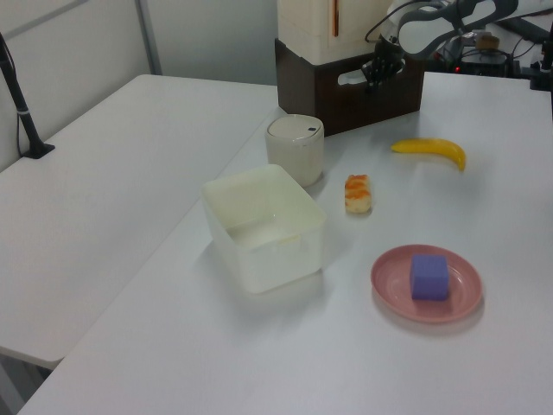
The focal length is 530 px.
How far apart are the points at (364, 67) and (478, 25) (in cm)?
36.1
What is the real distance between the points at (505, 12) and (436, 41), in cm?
14.2
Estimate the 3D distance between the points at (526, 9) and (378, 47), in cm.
39.2
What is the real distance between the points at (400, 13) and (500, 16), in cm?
26.5
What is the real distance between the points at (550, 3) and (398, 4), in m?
0.330
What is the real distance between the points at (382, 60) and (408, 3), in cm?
18.1
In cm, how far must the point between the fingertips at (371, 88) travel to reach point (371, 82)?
2.9
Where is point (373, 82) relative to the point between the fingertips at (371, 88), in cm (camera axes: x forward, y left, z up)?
-3.1, 0.1, 0.9
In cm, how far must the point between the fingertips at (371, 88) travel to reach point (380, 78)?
4.8
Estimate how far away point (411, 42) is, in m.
1.100
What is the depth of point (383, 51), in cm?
128.7
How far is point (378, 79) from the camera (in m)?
1.379
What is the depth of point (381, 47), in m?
1.286
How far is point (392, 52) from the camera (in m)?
1.275
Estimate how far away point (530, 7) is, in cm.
96.3
